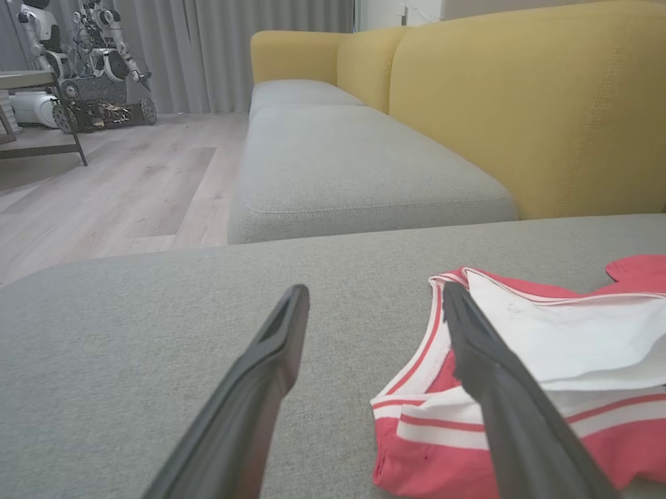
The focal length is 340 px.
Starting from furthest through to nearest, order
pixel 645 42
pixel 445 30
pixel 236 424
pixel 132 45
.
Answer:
1. pixel 132 45
2. pixel 445 30
3. pixel 645 42
4. pixel 236 424

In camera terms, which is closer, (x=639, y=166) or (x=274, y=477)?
(x=274, y=477)

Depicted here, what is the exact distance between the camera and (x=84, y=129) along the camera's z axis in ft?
8.821

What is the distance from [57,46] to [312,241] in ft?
11.538

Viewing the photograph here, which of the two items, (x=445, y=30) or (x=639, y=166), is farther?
(x=445, y=30)

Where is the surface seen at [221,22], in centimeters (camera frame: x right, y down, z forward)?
(-96.8, -199.5, 312.9)

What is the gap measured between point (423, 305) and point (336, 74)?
269.7cm

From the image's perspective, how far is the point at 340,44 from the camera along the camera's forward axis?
7.954 feet

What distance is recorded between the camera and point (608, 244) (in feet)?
1.207

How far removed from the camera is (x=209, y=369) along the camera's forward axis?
0.776ft

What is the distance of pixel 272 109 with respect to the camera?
1.366 metres

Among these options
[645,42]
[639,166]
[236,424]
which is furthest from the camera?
[639,166]

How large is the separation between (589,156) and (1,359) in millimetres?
809

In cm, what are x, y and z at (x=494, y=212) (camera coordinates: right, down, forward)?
(31.9, -7.4, 63.8)

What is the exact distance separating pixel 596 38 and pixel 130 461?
799 millimetres

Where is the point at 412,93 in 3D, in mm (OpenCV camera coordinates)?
(296, -578, 1249)

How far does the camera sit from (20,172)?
186.8 cm

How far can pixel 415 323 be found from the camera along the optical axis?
262mm

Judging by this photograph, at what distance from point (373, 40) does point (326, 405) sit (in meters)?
1.867

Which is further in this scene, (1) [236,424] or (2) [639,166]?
(2) [639,166]

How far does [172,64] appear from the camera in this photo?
322.1cm

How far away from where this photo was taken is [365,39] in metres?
1.833

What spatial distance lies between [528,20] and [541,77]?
17.6 centimetres
